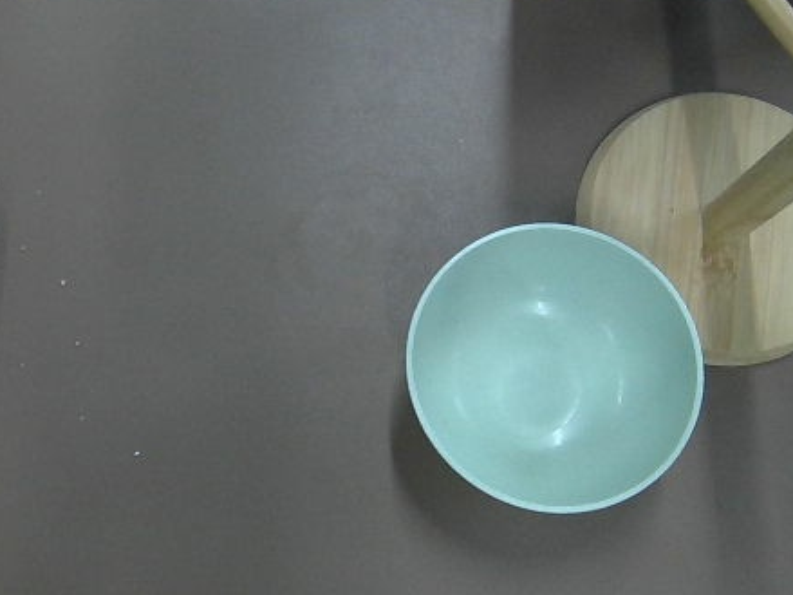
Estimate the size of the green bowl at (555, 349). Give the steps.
True span ~ 13.3 cm
Edges: (407, 368), (701, 368)
Apparent span = 701 - 407 = 294 px
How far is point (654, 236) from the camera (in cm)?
44.0
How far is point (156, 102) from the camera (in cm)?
47.3
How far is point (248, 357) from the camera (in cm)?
44.0
